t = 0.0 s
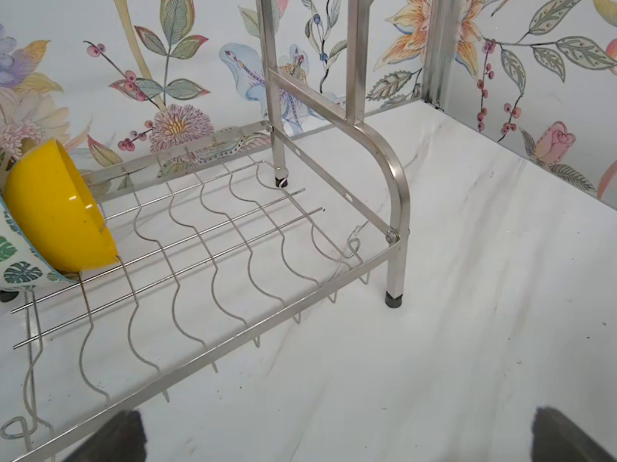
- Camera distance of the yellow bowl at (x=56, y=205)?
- 31.1 centimetres
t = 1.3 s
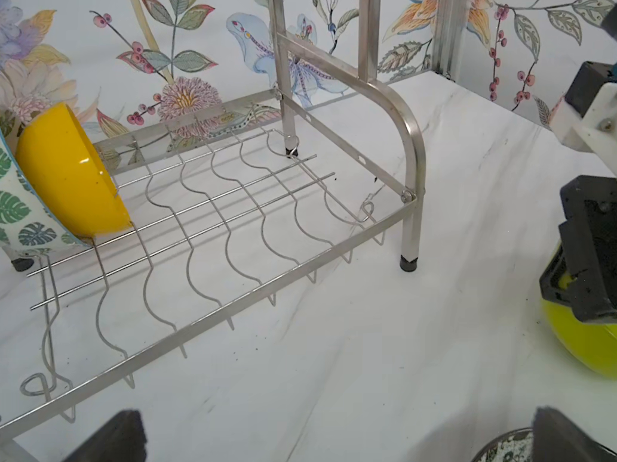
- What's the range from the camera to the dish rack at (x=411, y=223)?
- 34.2 centimetres
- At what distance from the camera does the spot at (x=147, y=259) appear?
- 42.0 centimetres
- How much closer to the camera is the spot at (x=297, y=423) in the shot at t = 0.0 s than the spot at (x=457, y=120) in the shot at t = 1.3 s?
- 25.0 centimetres
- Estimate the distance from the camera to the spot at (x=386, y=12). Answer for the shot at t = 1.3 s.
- 65.1 centimetres
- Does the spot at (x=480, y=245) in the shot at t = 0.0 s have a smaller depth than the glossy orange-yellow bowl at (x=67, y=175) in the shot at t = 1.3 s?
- no
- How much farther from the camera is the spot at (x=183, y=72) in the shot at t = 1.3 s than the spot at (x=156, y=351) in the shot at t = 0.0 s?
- 18.8 centimetres
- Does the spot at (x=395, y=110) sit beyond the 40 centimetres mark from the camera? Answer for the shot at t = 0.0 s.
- yes
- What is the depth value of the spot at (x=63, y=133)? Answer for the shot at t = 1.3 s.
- 30.7 centimetres
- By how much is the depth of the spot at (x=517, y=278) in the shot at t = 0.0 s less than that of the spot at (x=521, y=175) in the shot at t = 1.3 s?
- 6.3 centimetres
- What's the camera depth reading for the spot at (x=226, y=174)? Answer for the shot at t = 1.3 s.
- 51.4 centimetres
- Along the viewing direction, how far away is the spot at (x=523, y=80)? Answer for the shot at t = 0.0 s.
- 59.7 centimetres
